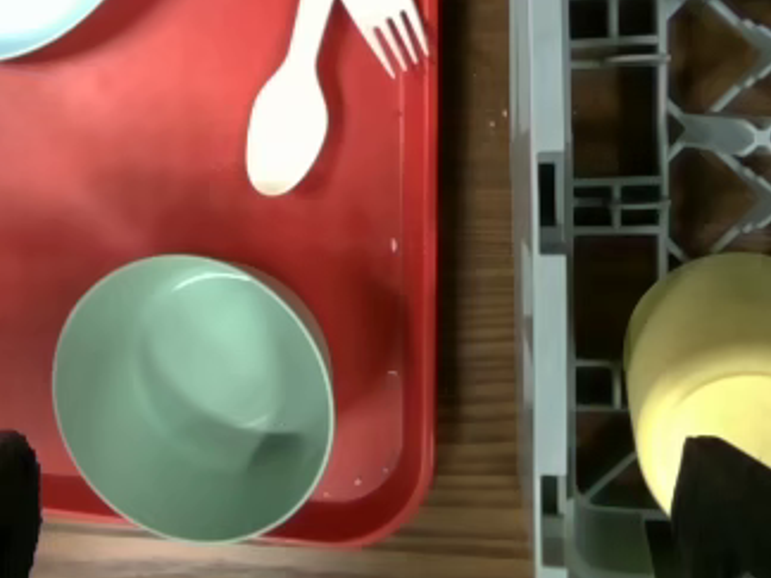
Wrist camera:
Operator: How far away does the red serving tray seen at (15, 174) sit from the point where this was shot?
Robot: approximately 36.1cm
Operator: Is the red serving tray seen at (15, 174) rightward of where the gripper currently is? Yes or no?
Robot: no
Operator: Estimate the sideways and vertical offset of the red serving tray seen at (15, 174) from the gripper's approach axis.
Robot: 16.1cm to the left and 7.3cm down
